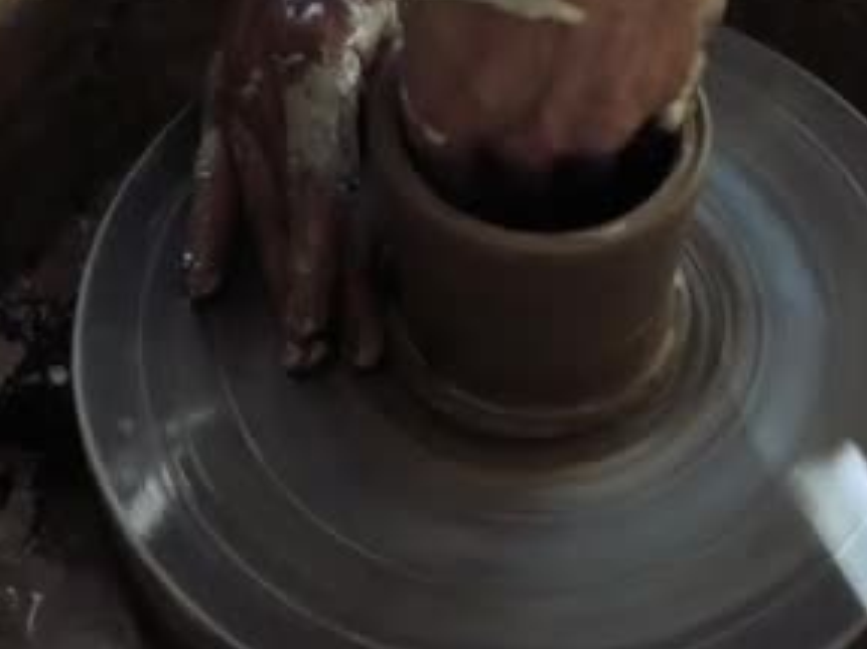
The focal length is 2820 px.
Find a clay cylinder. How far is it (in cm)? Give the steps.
Pixel: (530, 297)
Opposite edges: (391, 267), (681, 327)
Size in the image = √((681 − 391)² + (327 − 267)²) = 296 px
Real size ≈ 9.6 cm
Depth = focal length × real size / size in the image = 2820 × 9.6 / 296 = 91.5 cm
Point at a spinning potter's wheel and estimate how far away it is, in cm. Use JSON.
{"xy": [560, 523], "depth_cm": 95.8}
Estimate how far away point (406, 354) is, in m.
0.971
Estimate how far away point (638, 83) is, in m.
0.831
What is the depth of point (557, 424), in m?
0.960
